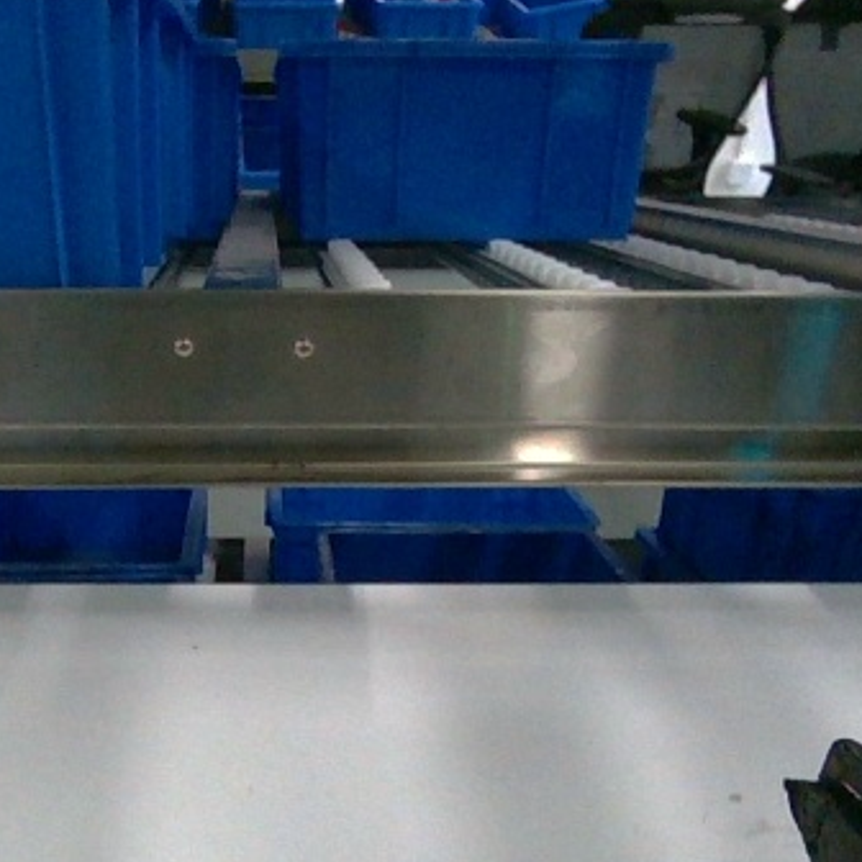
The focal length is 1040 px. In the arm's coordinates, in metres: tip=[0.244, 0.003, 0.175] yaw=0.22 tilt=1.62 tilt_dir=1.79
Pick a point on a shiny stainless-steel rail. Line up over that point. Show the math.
Shiny stainless-steel rail: at (232, 414)
Where the gripper would land: below the picture
Gap right in the picture ≈ -0.034 m
Gap up in the picture ≈ 0.415 m
Picture right, in the arm's axes = (cos(yaw), sin(yaw)) = (cos(0.22), sin(0.22)) = (0.976, 0.218)
Picture up, in the arm's axes = (-sin(yaw), cos(yaw)) = (-0.218, 0.976)
Move = gap right · picture right + gap up · picture up = -0.034 · (0.976, 0.218) + 0.415 · (-0.218, 0.976) = (-0.124, 0.398) m
Goal = tip + move = (0.244, 0.003) + (-0.124, 0.398) = (0.120, 0.401) m
Distance to move = √((-0.124)² + 0.398²) = 0.417 m
Lined up to begin with (within 0.02 m)? 0.417 ≥ 0.02, so no
